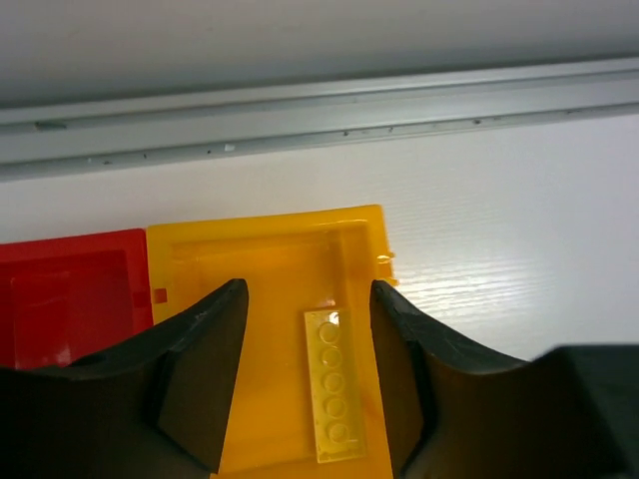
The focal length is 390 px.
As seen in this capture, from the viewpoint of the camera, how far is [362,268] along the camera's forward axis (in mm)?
212

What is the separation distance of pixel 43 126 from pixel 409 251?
0.267 meters

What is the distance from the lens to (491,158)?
0.925 ft

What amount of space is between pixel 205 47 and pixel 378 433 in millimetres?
273

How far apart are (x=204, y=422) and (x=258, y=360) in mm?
147

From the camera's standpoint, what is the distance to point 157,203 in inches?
10.23

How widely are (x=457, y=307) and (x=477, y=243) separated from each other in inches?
1.87

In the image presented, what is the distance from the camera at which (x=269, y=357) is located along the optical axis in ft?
0.818

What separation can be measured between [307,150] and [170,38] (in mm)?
110

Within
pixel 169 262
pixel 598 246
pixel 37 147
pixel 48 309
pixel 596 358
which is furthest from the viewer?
pixel 598 246

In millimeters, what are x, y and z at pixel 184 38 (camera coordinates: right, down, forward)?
(-87, -131, 245)

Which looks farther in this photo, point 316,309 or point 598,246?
point 598,246

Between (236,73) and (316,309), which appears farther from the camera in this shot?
(236,73)

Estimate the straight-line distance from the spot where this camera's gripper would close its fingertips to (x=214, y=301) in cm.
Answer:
4.1

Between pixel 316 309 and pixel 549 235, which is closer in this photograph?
pixel 316 309

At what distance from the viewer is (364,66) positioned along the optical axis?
29.8 cm

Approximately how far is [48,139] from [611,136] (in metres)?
0.407

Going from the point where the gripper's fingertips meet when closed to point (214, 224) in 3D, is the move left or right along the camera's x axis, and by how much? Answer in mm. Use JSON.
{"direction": "left", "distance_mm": 45}

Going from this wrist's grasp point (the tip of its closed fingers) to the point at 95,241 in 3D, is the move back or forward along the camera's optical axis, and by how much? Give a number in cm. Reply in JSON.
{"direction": "forward", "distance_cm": 3.0}

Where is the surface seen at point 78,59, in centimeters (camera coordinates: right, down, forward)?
(-15.9, -12.1, 25.1)

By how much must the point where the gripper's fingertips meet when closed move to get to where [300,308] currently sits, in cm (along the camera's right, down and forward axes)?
(-0.9, 2.5, 10.5)

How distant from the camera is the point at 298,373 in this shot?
0.250 metres

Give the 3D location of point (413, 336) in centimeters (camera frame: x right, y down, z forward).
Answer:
(2.1, 2.1, 8.9)

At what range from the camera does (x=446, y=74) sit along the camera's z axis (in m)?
0.299

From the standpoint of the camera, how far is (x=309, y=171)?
0.888 feet

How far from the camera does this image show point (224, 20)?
0.770ft

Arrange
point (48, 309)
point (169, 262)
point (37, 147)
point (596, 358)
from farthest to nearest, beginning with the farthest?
point (37, 147) → point (48, 309) → point (169, 262) → point (596, 358)
